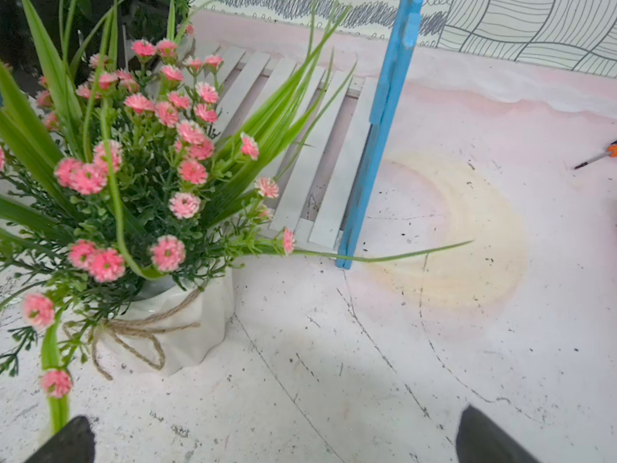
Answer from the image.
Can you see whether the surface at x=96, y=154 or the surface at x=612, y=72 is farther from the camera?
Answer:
The surface at x=612, y=72
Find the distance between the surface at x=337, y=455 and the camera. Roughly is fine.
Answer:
218 millimeters
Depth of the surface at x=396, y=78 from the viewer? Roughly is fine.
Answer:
168 millimeters
